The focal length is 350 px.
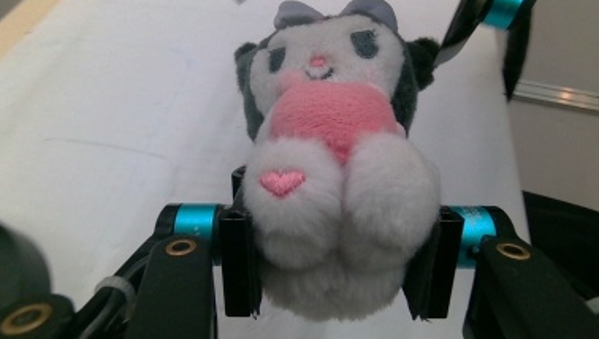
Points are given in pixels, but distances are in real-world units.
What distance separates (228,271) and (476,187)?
0.243m

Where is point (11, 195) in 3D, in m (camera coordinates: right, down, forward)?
(-0.228, 0.021, 0.264)

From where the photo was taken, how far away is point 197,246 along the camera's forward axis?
2.72 inches

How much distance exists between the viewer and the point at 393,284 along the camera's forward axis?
0.077 meters

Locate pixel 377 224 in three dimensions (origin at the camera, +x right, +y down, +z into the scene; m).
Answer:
(0.015, 0.011, 0.067)

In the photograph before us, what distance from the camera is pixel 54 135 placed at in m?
0.297

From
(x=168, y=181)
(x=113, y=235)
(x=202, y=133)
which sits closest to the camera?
(x=113, y=235)

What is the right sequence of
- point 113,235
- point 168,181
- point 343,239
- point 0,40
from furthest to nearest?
1. point 0,40
2. point 168,181
3. point 113,235
4. point 343,239

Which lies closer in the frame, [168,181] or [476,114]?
[168,181]

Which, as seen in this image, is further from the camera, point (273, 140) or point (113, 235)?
point (113, 235)

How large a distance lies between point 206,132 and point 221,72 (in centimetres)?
7.7

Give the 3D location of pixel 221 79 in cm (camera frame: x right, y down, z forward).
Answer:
(-7.6, -8.7, 33.3)

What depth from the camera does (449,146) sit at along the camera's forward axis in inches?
11.35

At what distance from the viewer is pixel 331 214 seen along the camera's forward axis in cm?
6.9

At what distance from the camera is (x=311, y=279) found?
0.248 feet

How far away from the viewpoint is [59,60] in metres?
0.351

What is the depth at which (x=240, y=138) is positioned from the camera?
0.963ft

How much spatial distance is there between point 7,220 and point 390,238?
0.304m

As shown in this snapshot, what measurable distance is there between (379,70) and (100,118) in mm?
298

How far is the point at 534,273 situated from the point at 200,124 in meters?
0.279

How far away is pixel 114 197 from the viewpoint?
0.864 feet

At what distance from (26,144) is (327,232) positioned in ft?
1.086

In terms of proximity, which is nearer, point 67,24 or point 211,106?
point 211,106
